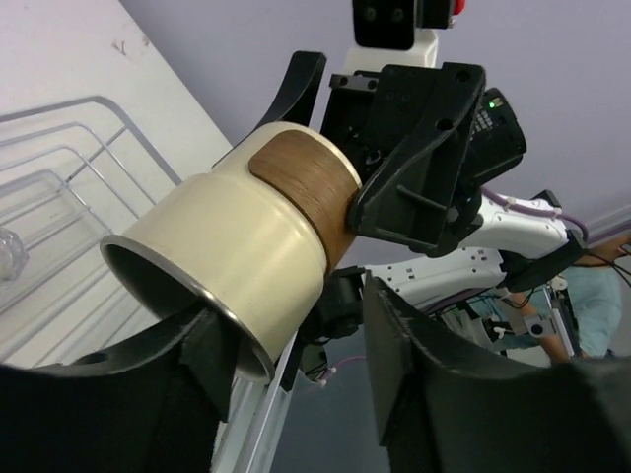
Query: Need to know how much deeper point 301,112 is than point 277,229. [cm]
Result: 9.8 centimetres
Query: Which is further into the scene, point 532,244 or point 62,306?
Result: point 532,244
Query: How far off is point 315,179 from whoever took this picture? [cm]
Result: 14.4 centimetres
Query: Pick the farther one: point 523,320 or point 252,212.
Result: point 523,320
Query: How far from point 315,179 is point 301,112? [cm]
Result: 10.0 centimetres
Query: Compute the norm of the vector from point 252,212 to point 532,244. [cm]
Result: 42.8 centimetres
